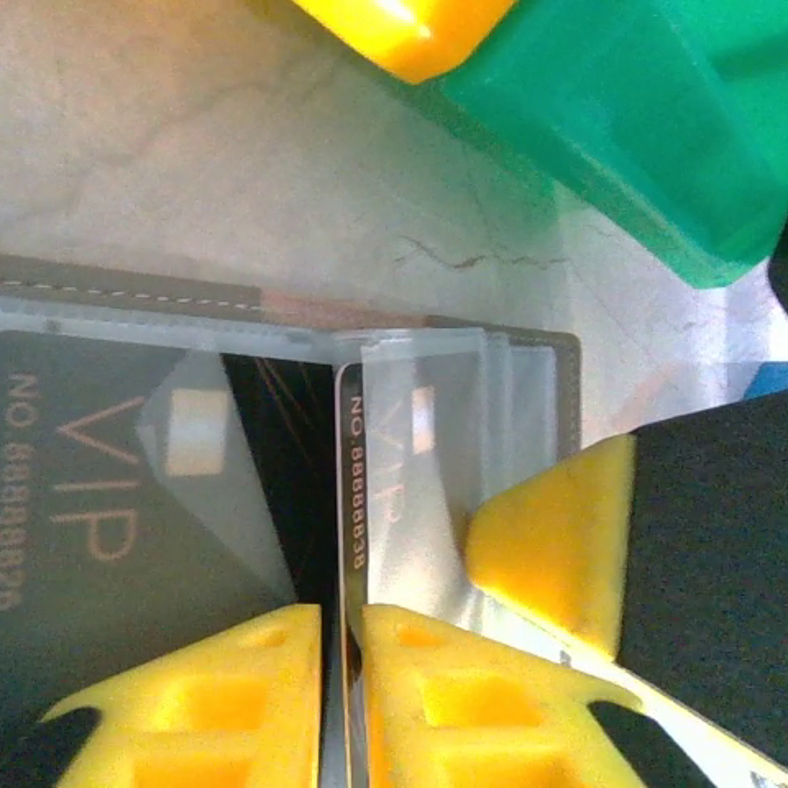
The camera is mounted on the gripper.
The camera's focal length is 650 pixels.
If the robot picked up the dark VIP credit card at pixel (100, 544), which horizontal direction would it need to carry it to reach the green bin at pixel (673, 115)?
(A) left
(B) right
(B) right
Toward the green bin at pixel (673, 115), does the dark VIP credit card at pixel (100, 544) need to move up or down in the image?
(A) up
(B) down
(A) up
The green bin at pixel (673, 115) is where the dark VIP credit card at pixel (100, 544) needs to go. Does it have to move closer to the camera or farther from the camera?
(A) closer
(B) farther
(B) farther
